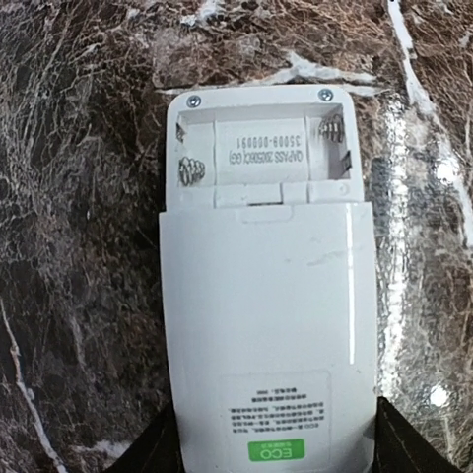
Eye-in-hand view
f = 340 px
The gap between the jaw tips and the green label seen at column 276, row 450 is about 0.6 inches.
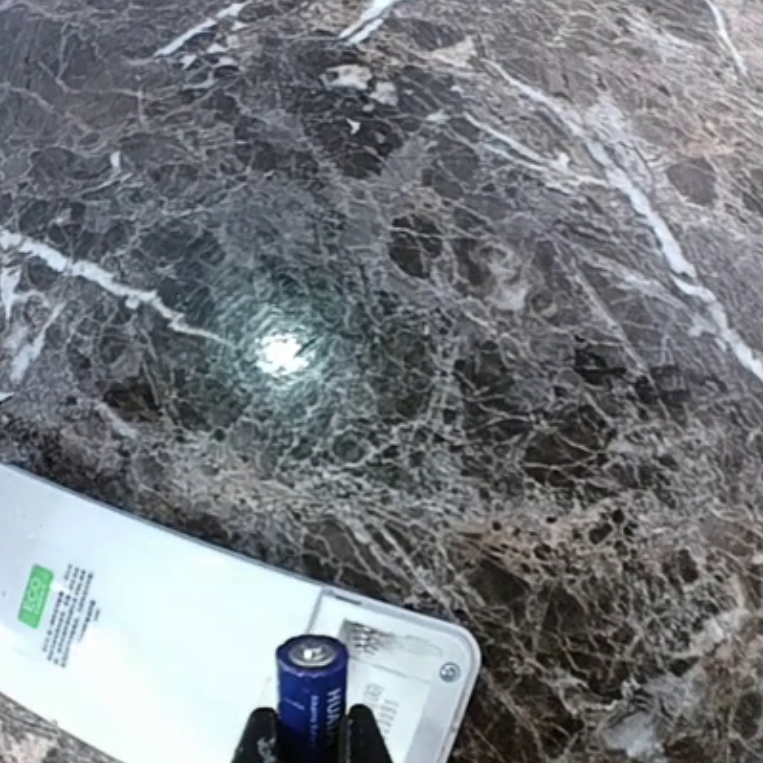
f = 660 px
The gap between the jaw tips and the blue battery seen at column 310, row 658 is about 0.7 inches.
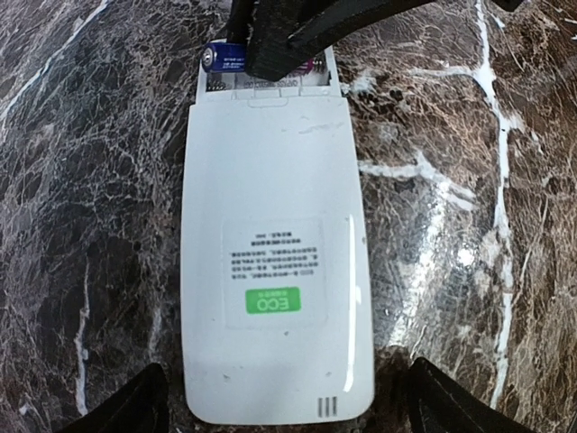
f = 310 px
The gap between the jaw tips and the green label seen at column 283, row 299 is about 1.3 inches.
